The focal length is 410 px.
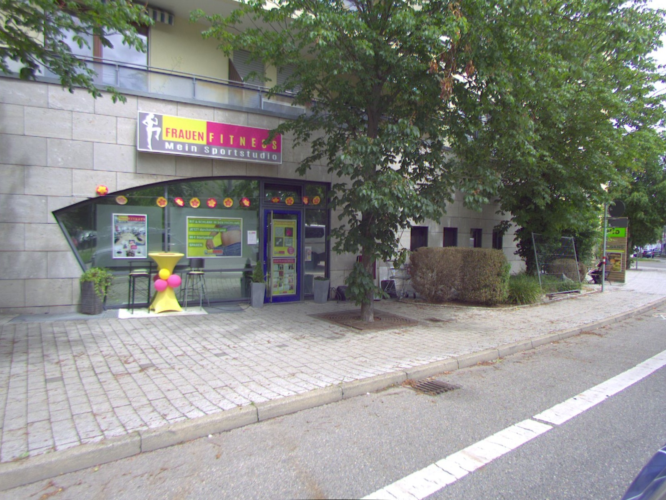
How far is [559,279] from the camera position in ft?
48.7

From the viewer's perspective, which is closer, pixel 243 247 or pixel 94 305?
pixel 94 305

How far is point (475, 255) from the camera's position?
34.0 ft

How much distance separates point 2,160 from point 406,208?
7272 millimetres

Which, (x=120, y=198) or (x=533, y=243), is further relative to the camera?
(x=533, y=243)

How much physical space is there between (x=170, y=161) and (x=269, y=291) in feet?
11.6

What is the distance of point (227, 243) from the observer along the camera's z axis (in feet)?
30.8

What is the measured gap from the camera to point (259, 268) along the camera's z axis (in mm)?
9275

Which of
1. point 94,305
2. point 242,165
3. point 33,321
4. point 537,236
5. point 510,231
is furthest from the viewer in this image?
point 510,231

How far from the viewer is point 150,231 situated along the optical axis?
28.6ft

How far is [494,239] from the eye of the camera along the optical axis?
49.2ft

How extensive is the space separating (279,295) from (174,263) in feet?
8.65

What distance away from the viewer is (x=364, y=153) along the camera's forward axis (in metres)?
6.74

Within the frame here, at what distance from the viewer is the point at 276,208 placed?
9888mm

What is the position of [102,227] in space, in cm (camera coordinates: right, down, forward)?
(-461, -43, 834)

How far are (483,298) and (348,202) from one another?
5017mm

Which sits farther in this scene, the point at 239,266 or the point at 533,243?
the point at 533,243

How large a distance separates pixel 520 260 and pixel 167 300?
13553 mm

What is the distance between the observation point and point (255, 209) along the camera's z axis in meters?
9.70

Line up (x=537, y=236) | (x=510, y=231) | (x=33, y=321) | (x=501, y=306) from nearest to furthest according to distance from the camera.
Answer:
(x=33, y=321), (x=501, y=306), (x=537, y=236), (x=510, y=231)

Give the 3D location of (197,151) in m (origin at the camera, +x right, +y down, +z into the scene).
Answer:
(-2.82, -1.97, 8.66)

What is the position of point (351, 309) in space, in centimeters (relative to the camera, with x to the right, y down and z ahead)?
(43, 128, 918)

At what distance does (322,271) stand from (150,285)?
4184 millimetres
